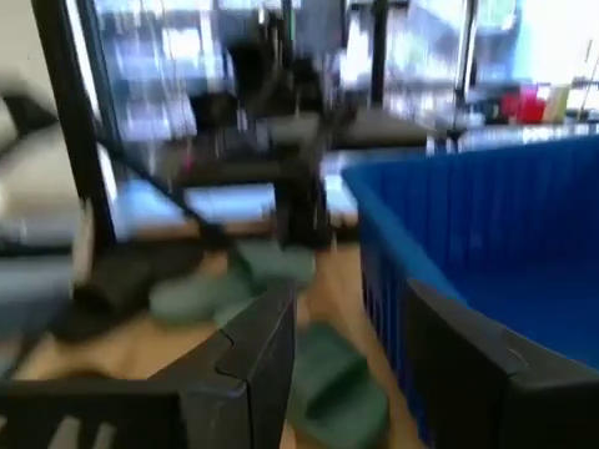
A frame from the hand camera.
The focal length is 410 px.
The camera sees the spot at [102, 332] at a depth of 21 inches.
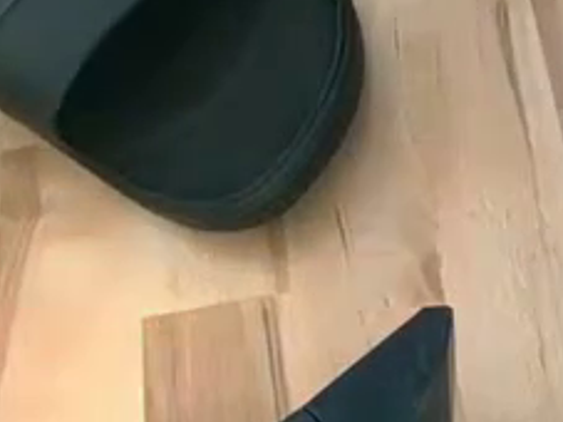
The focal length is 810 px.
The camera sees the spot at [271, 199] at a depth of 9 inches.
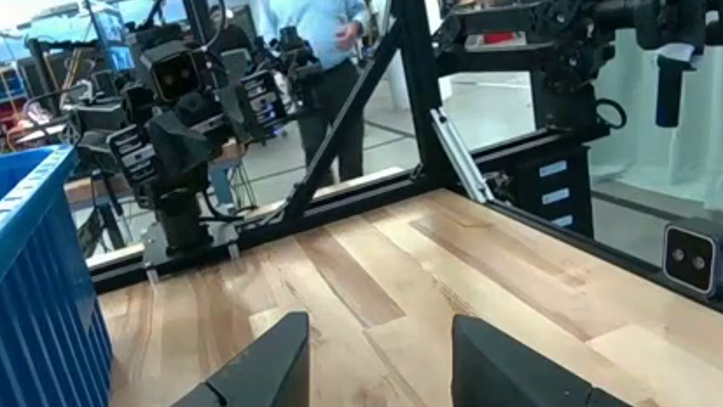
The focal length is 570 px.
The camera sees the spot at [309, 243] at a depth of 28 inches.
